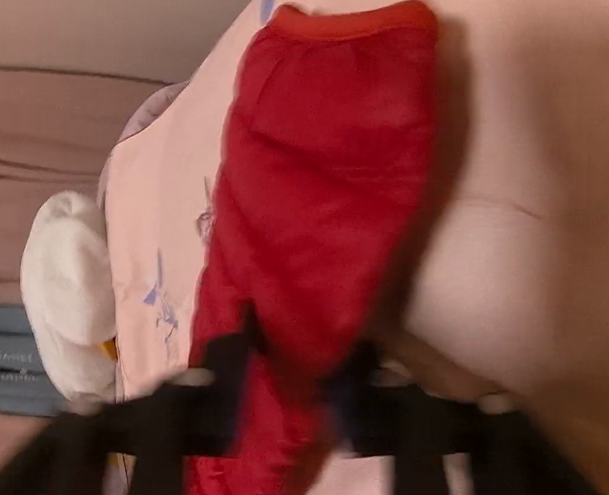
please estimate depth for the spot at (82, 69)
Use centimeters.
100.4cm.
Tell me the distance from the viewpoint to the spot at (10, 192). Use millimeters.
944mm.
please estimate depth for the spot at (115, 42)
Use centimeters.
85.3cm.
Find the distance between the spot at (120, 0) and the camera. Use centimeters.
64.6cm.
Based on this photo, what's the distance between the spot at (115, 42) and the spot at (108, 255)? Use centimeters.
71.2cm.
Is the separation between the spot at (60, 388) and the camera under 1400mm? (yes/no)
Yes.
